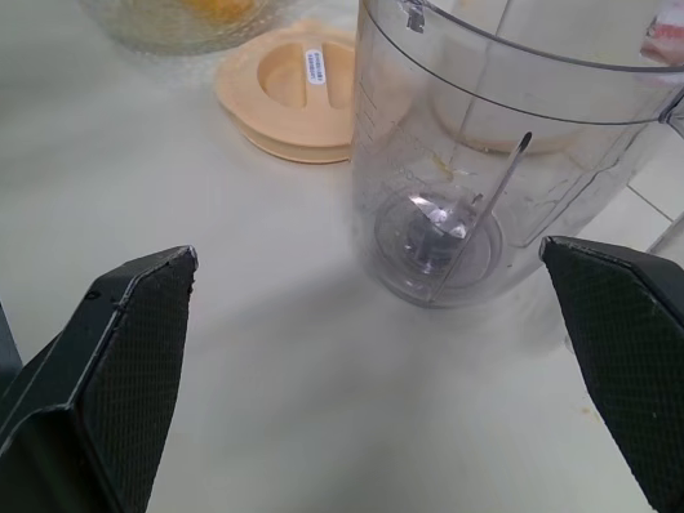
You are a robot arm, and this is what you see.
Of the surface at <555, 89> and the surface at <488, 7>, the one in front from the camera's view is the surface at <555, 89>.
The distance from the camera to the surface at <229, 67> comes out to 33 centimeters.
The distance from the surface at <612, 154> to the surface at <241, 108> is 23 centimeters.
